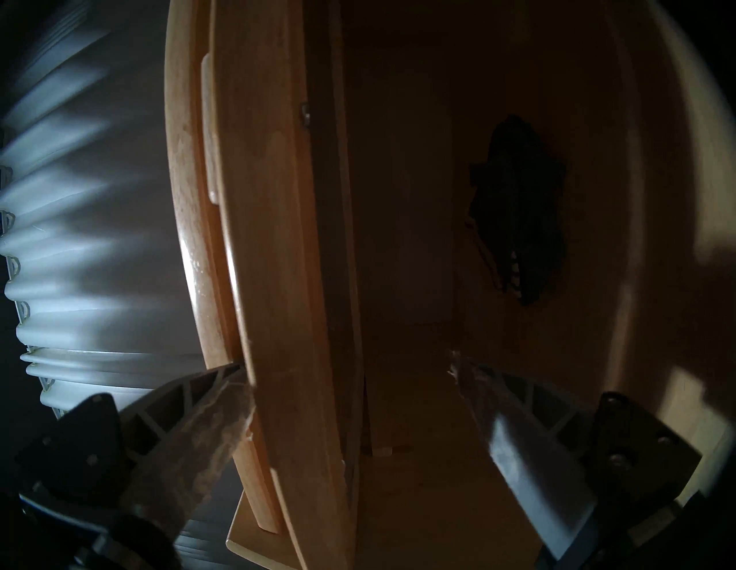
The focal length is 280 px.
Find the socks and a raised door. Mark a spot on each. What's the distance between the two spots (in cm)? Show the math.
Socks: pixel (517, 207), depth ~ 17.8 cm
Raised door: pixel (275, 238), depth ~ 6.8 cm
Gap across the image ~ 13.1 cm
Depth gap = 17.8 - 6.8 = 11.0 cm
Distance = sqrt(gap across the image**2 + depth gap**2) = sqrt(13.1**2 + 11.0**2) = 17.1 cm
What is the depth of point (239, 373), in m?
0.088
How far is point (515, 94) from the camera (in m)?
0.206
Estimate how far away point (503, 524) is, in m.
0.128
